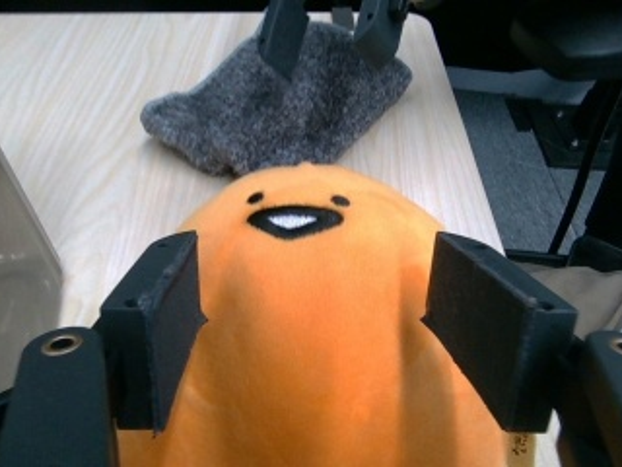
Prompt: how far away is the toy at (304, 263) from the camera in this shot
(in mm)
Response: about 91 mm

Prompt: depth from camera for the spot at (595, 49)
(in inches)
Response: about 11.1 in

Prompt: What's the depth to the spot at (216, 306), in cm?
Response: about 9.0 cm

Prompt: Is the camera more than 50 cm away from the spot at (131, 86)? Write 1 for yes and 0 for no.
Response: 0

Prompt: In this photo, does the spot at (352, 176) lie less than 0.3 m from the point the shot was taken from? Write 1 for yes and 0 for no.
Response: 1

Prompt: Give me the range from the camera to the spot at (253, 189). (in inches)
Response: about 4.9 in

